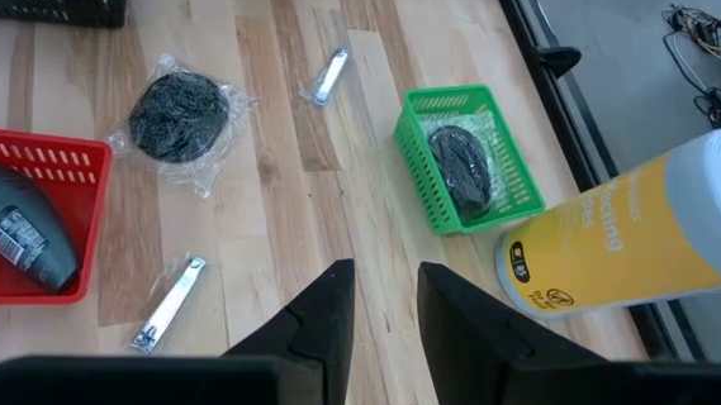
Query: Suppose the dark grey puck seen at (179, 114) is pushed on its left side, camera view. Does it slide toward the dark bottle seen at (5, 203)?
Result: No.
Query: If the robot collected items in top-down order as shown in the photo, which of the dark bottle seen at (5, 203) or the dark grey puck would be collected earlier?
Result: The dark grey puck.
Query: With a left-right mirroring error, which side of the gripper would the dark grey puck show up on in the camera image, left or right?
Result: Right.
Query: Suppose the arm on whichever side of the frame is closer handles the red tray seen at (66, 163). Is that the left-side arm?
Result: Yes.
